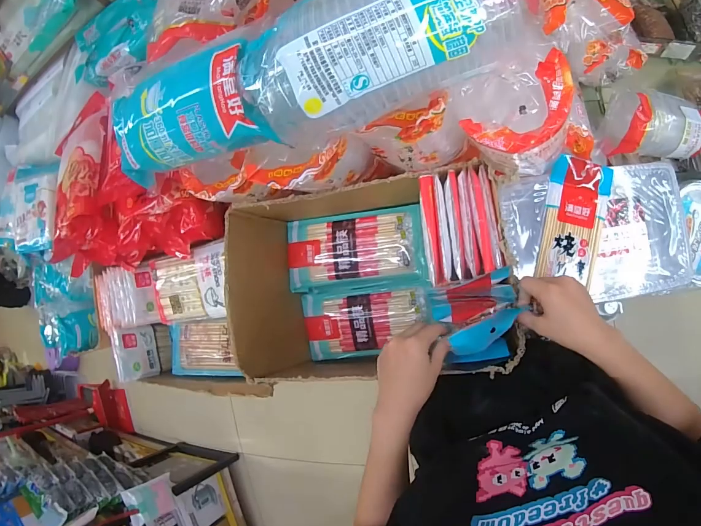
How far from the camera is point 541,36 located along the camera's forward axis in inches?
13.74

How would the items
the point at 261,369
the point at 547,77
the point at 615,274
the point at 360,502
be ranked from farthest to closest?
1. the point at 261,369
2. the point at 615,274
3. the point at 360,502
4. the point at 547,77

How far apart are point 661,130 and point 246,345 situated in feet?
2.400

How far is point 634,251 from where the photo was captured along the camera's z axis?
0.412 m

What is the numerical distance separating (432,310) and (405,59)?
0.845 ft

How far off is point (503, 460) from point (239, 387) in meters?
0.461

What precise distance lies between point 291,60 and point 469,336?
0.312 m

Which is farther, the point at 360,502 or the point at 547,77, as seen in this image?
the point at 360,502

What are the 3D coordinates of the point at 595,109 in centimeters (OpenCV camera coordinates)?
(44.3, -29.3, 55.5)

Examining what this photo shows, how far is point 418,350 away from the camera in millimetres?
385

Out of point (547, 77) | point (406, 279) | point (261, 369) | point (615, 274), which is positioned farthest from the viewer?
point (406, 279)

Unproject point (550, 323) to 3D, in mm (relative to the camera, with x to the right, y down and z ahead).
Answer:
(195, 63, 334)

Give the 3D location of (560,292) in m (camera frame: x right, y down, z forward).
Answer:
(0.208, 0.032, 0.336)

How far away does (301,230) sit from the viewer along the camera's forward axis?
2.218ft

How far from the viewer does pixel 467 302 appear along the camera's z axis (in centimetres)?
41.1

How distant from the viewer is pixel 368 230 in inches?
24.93

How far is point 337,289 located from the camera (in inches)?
27.71

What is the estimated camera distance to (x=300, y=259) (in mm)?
668

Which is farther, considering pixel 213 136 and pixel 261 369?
pixel 261 369

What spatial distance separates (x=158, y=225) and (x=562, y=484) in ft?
2.112

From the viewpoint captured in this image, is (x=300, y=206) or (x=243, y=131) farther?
(x=300, y=206)

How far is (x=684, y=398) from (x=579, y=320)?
15.4 cm

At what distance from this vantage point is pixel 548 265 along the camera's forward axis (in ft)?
1.445
